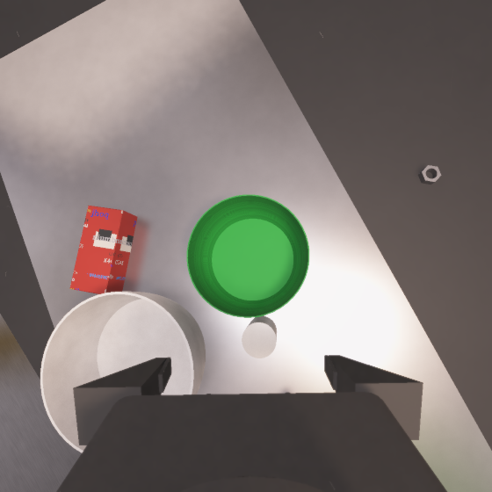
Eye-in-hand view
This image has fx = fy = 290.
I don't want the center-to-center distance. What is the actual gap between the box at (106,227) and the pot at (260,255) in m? 0.083 metres
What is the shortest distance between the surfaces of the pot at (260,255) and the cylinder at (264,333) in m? 0.005 metres
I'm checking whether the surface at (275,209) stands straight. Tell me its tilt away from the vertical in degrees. 8 degrees
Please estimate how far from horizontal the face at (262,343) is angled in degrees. 0 degrees
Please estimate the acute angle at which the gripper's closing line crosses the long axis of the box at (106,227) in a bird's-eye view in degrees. 80 degrees
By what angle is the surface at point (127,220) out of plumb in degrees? 0 degrees
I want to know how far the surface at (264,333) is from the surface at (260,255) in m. 0.084 metres
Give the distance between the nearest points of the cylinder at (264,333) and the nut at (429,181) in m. 0.207 metres
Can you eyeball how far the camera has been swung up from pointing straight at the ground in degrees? 9 degrees
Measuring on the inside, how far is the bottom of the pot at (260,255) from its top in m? 0.050 metres
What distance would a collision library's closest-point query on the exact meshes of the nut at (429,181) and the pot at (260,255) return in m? 0.139 metres
